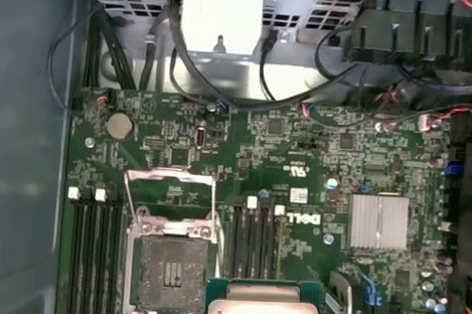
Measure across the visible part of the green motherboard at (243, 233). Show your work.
True size ≈ 30.3 cm
Opposite edges: (61, 232), (442, 235)
Size in pixels = √((442 − 61)² + (235 − 232)²) = 381 px
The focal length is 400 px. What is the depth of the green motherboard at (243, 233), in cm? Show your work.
Distance from the camera = focal length × true size / size in pixels = 400 × 30.3 / 381 = 31.8 cm
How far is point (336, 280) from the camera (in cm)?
27.9
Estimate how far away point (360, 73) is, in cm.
31.5
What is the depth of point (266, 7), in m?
0.29
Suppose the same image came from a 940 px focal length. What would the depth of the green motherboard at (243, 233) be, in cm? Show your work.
Distance from the camera = focal length × true size / size in pixels = 940 × 30.3 / 381 = 74.8 cm
